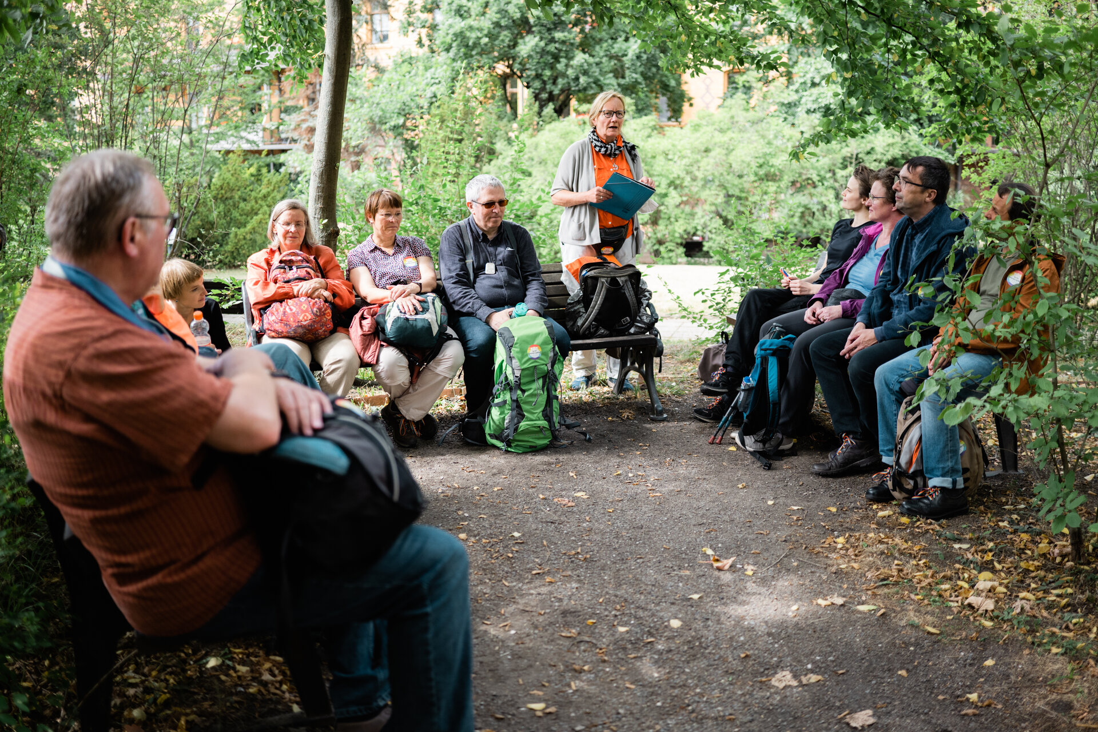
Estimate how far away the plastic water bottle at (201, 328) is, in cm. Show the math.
Opposite edges: (197, 310), (203, 346)
Actual span ≈ 19.9 cm
Span in pixels = √((203 − 197)² + (346 − 310)²) = 36 px
Focal length ≈ 850 px
Depth = focal length × actual span / span in pixels = 850 × 19.9 / 36 = 469.9 cm
